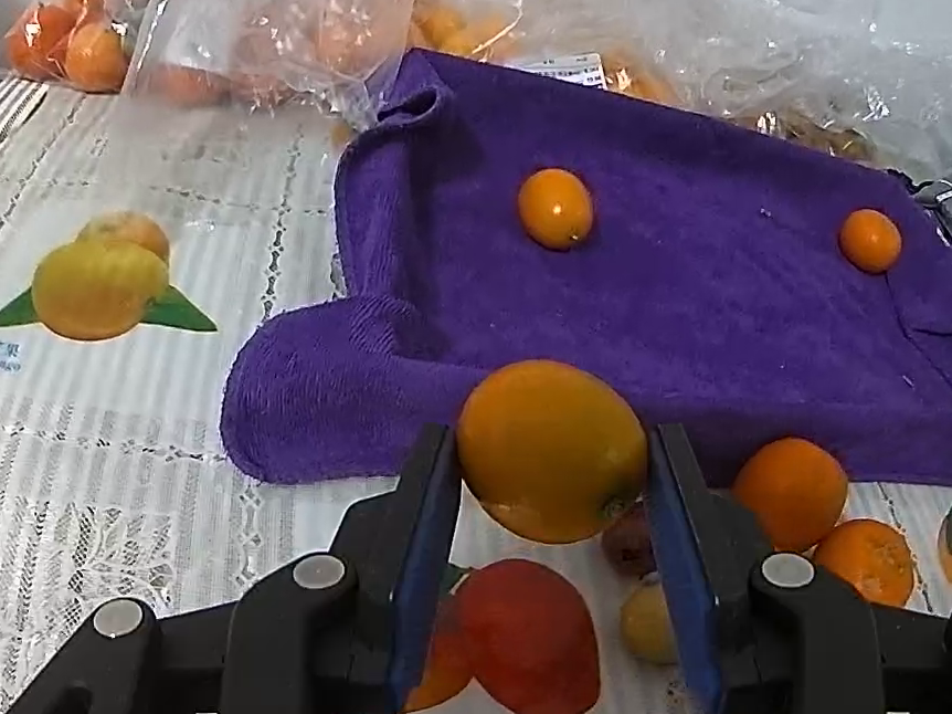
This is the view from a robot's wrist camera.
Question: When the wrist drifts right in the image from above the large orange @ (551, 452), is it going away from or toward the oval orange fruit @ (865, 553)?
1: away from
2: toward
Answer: 2

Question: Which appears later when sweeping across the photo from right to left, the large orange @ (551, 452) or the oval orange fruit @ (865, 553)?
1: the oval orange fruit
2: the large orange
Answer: 2

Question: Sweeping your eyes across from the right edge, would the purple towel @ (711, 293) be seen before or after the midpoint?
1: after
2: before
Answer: 2

